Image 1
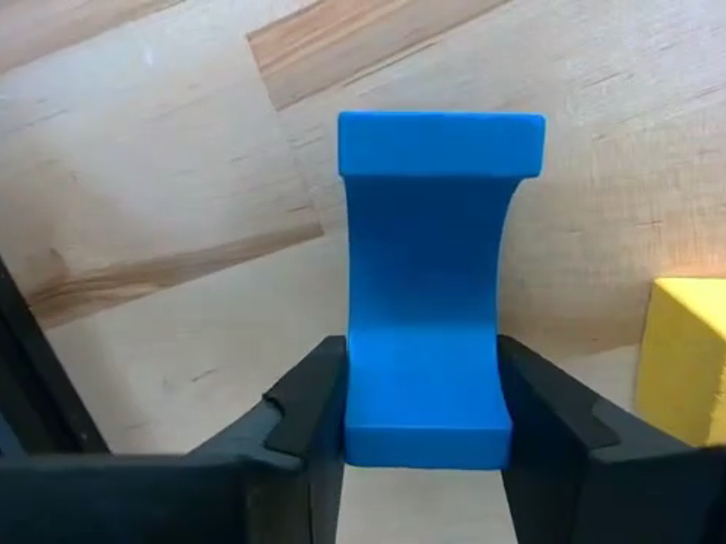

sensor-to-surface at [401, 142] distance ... 3.2 inches
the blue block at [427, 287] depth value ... 3.7 inches
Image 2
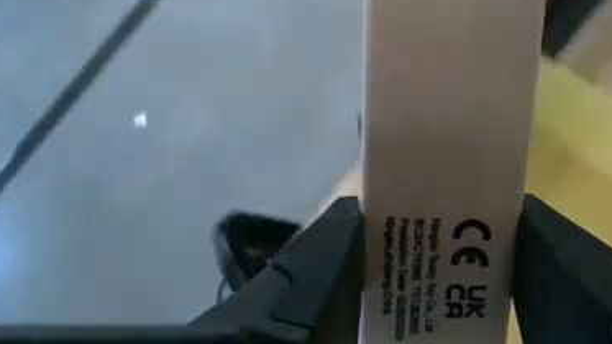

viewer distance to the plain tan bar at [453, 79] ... 3.2 inches
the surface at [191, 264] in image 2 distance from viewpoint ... 55.0 inches
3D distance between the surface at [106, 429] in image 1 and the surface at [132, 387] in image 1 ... 0.7 inches
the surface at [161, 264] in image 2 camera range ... 56.6 inches
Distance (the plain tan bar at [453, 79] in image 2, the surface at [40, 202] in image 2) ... 70.9 inches
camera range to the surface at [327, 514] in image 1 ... 3.2 inches
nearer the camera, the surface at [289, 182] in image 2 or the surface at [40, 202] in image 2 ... The surface at [289, 182] in image 2
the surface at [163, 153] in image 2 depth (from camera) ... 59.7 inches
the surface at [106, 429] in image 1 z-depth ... 5.2 inches
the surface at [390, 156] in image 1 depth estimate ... 3.3 inches
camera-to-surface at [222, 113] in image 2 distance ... 57.1 inches
